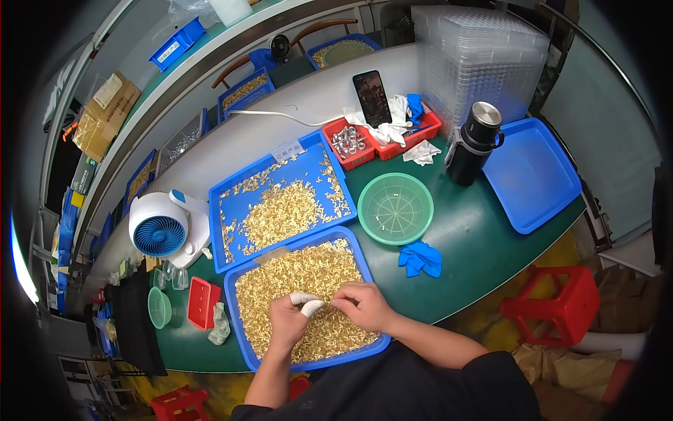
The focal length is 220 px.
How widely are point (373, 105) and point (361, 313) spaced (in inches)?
18.90

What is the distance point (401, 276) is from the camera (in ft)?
1.50

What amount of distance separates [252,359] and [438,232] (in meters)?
0.57

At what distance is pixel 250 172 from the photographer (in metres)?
0.63

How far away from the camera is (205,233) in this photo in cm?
57.2

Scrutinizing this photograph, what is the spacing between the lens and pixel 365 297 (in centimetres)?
35.3

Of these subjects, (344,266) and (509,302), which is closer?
(344,266)

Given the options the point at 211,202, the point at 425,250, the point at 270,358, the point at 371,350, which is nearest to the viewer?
the point at 270,358

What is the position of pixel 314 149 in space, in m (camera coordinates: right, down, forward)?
(-0.081, -0.189, 0.609)

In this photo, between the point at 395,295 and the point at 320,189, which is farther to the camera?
the point at 320,189

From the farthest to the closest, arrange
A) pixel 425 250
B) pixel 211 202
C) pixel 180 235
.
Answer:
pixel 211 202
pixel 180 235
pixel 425 250

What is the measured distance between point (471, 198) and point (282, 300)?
49.0 centimetres

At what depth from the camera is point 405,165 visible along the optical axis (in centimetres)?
54.0

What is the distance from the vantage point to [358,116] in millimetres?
540

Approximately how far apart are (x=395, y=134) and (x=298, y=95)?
266 mm

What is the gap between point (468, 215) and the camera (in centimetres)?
46.2

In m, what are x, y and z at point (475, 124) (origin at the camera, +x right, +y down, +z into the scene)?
(0.239, -0.160, 0.308)

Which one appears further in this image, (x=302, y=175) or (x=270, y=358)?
(x=302, y=175)

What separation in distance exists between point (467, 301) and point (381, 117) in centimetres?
49.8

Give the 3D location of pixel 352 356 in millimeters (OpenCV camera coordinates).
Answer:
(22, 303, 386)

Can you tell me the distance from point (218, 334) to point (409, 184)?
64.1cm

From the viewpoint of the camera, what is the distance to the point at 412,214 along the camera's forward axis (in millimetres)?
490

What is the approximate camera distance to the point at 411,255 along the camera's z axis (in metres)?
0.44
